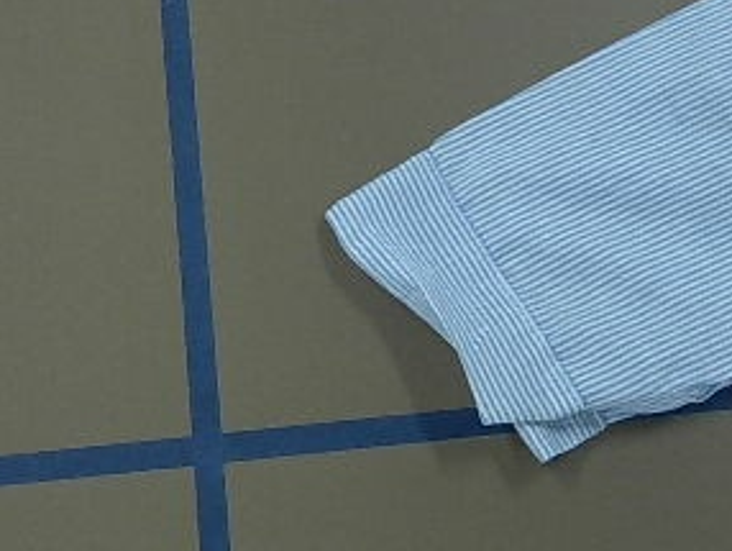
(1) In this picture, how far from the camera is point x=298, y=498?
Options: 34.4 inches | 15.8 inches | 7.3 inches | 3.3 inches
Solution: 15.8 inches
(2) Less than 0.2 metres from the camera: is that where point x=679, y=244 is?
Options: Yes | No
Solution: No
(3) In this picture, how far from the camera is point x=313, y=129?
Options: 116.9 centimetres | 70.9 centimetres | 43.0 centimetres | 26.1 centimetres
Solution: 43.0 centimetres
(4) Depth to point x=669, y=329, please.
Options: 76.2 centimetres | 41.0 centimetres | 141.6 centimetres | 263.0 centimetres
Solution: 41.0 centimetres
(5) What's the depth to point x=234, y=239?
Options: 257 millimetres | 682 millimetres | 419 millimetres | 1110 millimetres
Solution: 419 millimetres
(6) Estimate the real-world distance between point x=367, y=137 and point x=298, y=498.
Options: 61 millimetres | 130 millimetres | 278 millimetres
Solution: 130 millimetres
